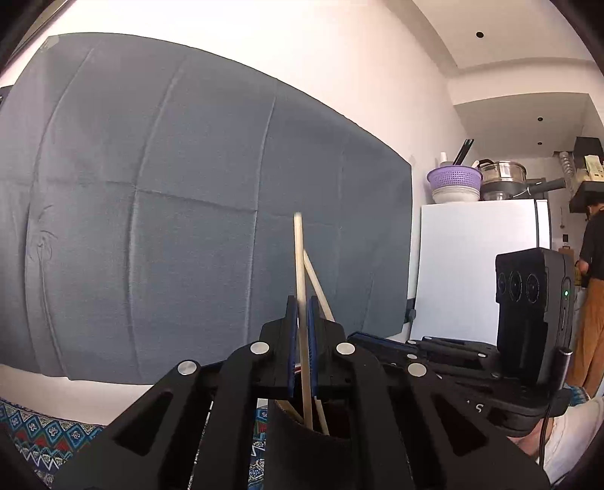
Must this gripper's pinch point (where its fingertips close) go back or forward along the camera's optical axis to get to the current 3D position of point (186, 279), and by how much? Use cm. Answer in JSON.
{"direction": "forward", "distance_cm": 18.9}

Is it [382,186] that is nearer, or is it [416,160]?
[382,186]

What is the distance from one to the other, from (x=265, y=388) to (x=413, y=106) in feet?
3.70

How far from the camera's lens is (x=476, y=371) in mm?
92

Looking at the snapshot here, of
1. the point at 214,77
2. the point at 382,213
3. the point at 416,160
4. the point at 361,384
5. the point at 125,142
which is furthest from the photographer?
the point at 416,160

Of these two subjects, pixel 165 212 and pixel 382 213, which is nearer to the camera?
pixel 165 212

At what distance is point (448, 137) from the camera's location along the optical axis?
1.12m

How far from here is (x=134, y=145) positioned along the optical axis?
0.26m

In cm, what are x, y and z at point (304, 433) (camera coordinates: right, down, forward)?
(0.2, 9.4, 8.9)

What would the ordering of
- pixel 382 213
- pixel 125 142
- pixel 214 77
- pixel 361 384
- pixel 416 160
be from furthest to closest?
pixel 416 160 > pixel 382 213 > pixel 214 77 > pixel 125 142 > pixel 361 384

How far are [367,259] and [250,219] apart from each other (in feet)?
1.11

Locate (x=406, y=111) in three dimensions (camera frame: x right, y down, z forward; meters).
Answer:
(0.431, -0.549, 0.766)

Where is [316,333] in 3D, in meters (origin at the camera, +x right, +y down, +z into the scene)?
(0.006, 0.035, 0.088)

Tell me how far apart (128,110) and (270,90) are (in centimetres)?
27.9

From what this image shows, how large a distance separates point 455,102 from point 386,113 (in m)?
1.42

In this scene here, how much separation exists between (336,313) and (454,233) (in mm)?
527

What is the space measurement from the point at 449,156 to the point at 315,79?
1034 millimetres

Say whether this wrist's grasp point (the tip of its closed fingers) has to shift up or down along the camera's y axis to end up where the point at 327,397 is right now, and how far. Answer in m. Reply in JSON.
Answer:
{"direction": "down", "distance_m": 0.017}

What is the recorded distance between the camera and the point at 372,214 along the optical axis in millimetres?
598

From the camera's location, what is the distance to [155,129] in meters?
0.28

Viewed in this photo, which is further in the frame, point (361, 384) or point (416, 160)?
point (416, 160)

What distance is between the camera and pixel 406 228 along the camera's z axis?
2.399 feet

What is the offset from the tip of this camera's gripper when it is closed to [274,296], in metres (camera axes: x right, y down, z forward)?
(-0.048, 0.058, 0.285)

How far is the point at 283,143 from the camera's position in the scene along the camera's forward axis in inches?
16.69

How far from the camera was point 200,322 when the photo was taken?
33.2 cm

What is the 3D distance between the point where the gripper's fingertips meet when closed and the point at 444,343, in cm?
13.2

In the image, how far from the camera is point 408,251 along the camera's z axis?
0.74m
